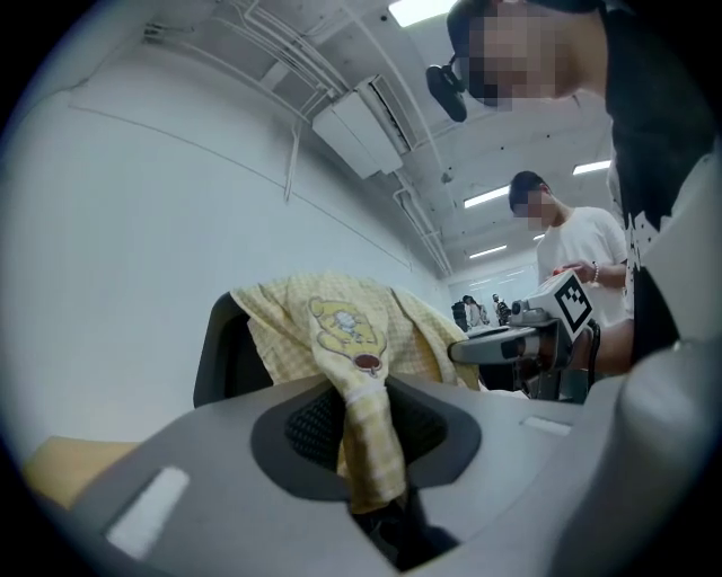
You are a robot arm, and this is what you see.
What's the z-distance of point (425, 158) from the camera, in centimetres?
234.6 centimetres
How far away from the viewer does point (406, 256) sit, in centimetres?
315.7 centimetres
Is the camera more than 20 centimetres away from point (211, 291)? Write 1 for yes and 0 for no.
1
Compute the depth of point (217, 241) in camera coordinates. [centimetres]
65.9 centimetres
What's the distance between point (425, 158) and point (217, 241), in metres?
3.128 metres
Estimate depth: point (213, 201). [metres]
0.656 metres
